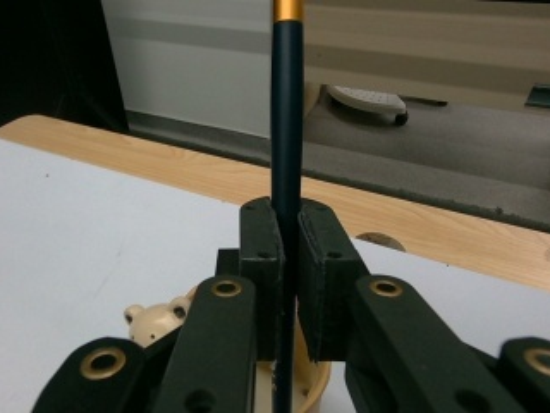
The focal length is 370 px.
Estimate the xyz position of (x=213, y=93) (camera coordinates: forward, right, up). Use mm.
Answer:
(1487, -247, 452)

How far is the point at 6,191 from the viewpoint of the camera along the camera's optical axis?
1.207ft

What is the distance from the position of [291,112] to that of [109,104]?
1.57m

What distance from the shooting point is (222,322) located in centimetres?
6.0

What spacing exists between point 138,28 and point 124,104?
14.02 inches

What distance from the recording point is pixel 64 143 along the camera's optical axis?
0.48m

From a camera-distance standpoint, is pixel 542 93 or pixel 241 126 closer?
pixel 542 93

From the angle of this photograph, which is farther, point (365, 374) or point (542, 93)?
point (542, 93)

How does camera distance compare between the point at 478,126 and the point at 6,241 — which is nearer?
the point at 6,241

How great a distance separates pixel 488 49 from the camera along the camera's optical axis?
113.7cm

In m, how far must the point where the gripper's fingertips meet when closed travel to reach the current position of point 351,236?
0.25

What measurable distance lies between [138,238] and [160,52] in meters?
1.33

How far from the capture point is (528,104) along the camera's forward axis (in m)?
1.17

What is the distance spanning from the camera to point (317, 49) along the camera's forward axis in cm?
130.1

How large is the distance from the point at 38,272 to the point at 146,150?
0.735ft

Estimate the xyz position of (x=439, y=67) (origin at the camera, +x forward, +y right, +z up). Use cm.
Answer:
(121.4, 51.8, 43.9)

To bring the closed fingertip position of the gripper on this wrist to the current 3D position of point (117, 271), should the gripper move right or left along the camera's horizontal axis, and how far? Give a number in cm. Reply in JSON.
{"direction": "left", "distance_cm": 12.7}

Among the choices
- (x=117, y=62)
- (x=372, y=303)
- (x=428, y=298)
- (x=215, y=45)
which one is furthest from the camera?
(x=117, y=62)

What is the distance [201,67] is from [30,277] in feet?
4.26

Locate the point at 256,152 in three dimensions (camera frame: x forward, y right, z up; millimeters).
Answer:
(1562, -78, 226)

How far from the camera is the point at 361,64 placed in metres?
1.29

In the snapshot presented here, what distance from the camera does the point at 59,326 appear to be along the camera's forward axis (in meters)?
0.25

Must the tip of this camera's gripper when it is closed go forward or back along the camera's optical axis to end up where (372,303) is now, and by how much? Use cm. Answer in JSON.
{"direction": "back", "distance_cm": 4.6}

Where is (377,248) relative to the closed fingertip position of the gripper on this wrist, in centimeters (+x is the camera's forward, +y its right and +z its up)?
(20.1, 8.2, -2.8)

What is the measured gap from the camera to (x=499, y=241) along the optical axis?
35.1 cm

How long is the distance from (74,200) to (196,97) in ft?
4.08

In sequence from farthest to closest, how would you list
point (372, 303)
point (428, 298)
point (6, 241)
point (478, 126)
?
point (478, 126), point (6, 241), point (428, 298), point (372, 303)
